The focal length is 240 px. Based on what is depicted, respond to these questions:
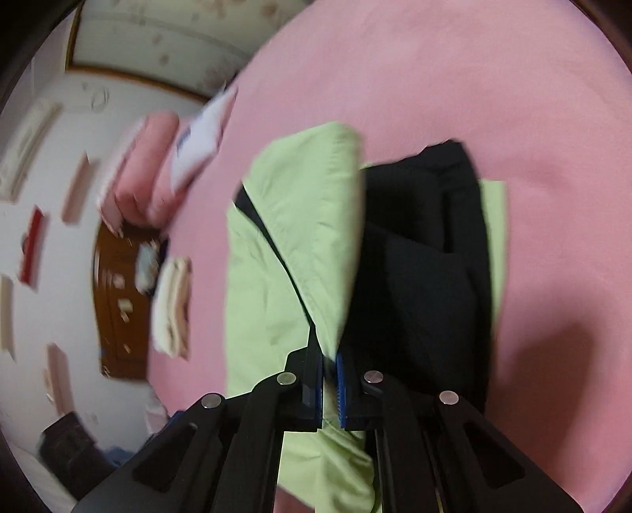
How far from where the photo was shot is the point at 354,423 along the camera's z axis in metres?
0.063

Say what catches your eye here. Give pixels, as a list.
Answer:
- green fabric (276, 276)
